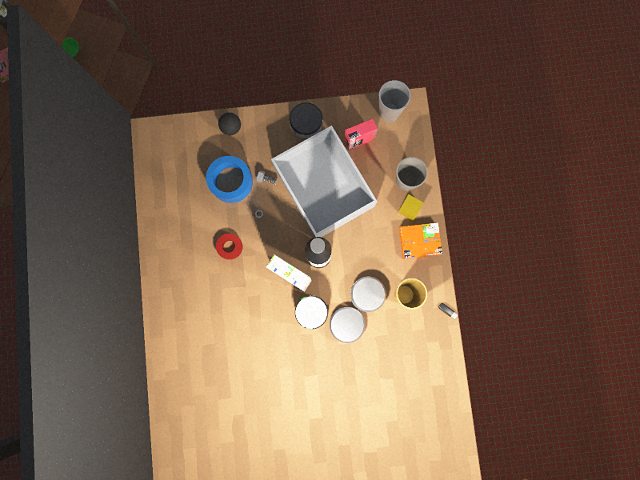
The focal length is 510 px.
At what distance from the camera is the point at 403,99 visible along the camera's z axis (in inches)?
49.52

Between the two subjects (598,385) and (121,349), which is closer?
(121,349)

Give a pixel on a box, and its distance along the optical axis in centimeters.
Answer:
(289, 273), 110.0 centimeters

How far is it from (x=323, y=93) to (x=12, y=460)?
1922 millimetres

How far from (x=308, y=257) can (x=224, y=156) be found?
34.7 centimetres

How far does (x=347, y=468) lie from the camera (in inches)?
47.49

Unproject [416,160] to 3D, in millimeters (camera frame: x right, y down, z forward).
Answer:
(230, -190, 1220)

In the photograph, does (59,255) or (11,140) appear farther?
(59,255)

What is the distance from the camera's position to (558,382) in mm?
2008

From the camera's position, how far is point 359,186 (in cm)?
129.0

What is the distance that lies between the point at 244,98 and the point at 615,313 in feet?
5.75

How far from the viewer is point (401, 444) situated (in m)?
1.21

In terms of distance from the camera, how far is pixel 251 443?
121.6 centimetres

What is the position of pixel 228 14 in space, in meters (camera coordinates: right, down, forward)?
(-0.398, -0.982, 2.221)

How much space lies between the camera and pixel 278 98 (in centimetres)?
216.9

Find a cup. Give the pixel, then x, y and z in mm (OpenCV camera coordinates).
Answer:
(411, 294), at (225, 132, 1253)

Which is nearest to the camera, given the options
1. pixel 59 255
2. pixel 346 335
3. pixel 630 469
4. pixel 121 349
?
pixel 59 255

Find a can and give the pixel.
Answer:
(368,294)

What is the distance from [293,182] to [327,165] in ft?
0.32

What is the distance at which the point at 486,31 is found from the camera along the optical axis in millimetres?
2199
